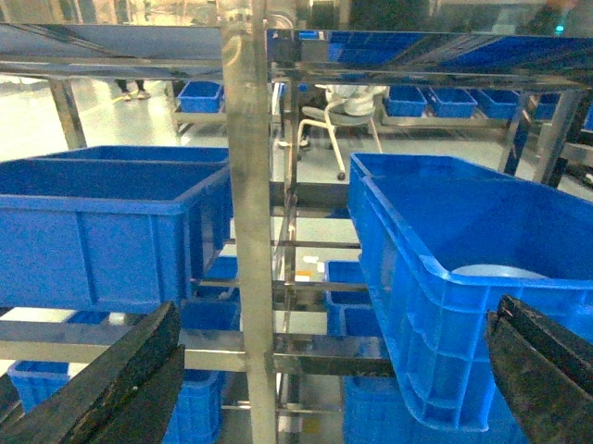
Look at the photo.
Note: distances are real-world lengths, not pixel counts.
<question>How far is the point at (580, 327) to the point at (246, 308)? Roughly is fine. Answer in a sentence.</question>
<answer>They're about 33 cm apart.</answer>
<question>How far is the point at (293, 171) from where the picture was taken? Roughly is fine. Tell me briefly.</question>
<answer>116 cm from the camera.</answer>
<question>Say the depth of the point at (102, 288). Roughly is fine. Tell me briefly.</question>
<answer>Around 53 cm.</answer>
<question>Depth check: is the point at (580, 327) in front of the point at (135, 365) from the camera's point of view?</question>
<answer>No.</answer>
